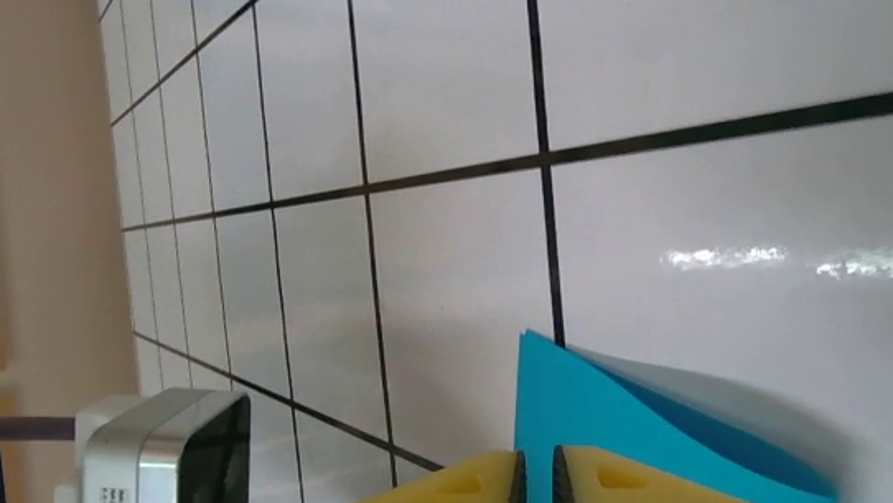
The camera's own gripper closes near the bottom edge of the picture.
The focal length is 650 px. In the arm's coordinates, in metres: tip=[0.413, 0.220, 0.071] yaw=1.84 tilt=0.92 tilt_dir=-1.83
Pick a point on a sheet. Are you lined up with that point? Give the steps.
Sheet: pixel (659, 441)
Where the gripper would land if lowered vertically: (757, 397)
Error right in the picture: about -0.024 m
Error up in the picture: about -0.015 m
Picture right, in the arm's axes = (cos(yaw), sin(yaw)) = (cos(1.84), sin(1.84)) = (-0.266, 0.964)
Picture up, in the arm's axes = (-sin(yaw), cos(yaw)) = (-0.964, -0.266)
Move = error right * picture right + error up * picture up = -0.024 * (-0.266, 0.964) + (-0.015) * (-0.964, -0.266) = (0.021, -0.019) m
New position = tip + move = (0.413, 0.220) + (0.021, -0.019) = (0.434, 0.201) m
Length of the move = sqrt(0.021^2 + (-0.019)^2) = 0.028 m
Lined up (within 0.02 m)? 0.028 >= 0.02, so no
